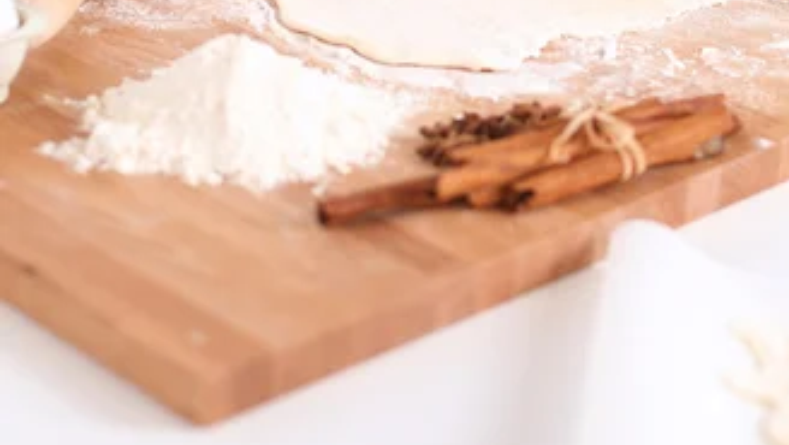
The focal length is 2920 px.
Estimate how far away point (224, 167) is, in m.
1.470
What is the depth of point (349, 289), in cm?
138.6
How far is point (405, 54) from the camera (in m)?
1.614
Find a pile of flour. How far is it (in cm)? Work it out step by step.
Location: (234, 119)
Opposite edges: (42, 147), (412, 104)
Size in the image = √((412 − 42)² + (147 − 104)²) = 372 px
Physical size ≈ 19.1 cm
Depth = focal length × physical size / size in the image = 2920 × 19.1 / 372 = 149.9 cm
